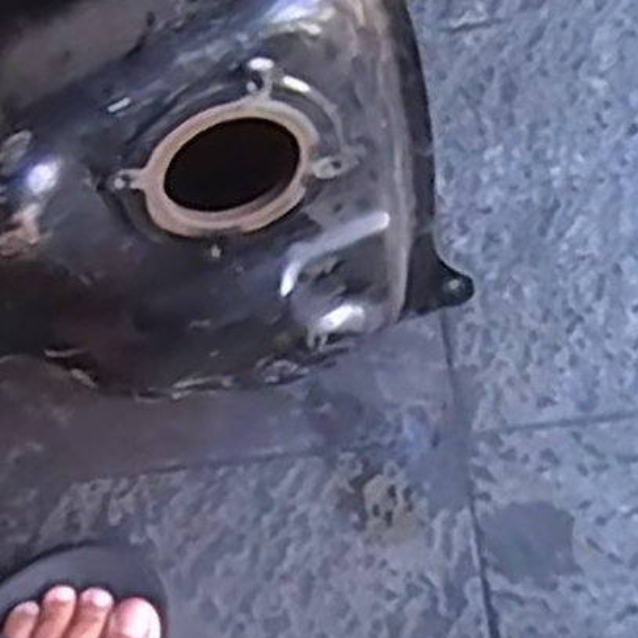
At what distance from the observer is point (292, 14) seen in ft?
1.35

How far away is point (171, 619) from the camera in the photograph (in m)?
0.61

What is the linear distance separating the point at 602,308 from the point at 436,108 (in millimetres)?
161

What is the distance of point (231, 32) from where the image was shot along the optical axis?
15.99 inches

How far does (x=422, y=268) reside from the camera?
0.61 m

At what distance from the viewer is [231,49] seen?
410mm

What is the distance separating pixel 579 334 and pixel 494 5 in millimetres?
227

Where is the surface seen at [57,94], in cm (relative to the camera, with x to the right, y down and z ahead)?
(-9.8, -8.3, 42.0)

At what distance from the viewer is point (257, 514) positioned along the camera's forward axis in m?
0.62

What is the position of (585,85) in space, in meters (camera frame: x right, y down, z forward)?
(0.167, -0.146, 0.708)

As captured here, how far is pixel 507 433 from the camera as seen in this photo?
635mm

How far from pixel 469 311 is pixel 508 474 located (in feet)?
0.31

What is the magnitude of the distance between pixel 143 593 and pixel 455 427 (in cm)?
18.9

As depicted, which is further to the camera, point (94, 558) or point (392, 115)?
point (94, 558)

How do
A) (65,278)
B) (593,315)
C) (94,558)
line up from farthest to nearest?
(593,315), (94,558), (65,278)

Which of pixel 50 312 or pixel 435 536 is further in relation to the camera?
pixel 435 536

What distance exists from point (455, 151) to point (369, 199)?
209mm

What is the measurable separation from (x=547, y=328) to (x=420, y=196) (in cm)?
13.9

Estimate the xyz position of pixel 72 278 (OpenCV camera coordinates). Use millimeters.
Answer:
(-103, -17, 477)

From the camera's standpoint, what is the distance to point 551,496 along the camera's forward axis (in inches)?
24.50

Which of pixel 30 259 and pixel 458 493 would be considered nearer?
pixel 30 259

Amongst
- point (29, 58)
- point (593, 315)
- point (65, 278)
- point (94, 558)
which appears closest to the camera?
point (29, 58)

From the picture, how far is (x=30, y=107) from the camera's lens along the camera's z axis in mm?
422
